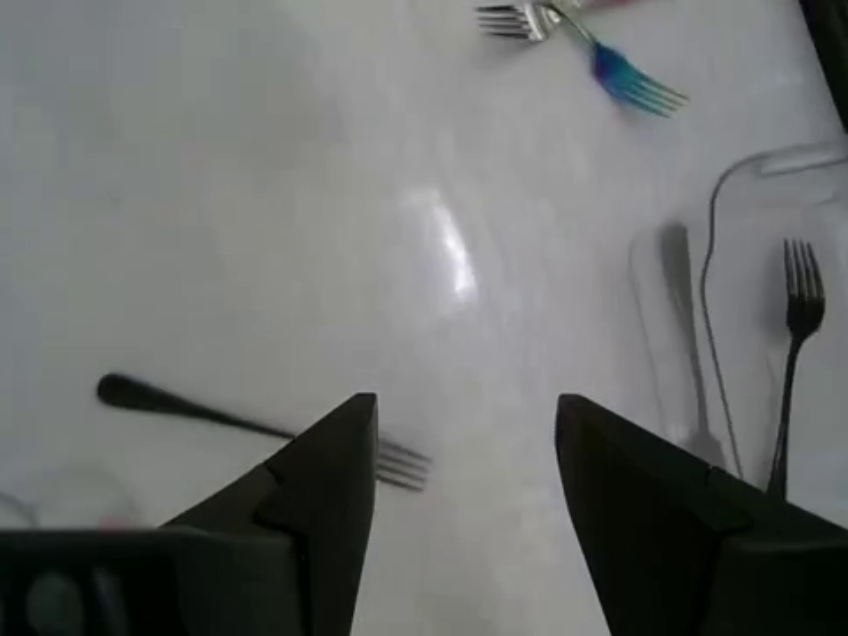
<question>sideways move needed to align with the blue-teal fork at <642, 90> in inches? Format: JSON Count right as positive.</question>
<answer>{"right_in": 5.8}</answer>
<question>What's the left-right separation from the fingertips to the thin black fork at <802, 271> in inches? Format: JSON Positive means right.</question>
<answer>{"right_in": 10.2}</answer>
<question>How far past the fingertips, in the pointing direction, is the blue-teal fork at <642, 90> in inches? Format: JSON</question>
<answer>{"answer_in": 13.3}</answer>
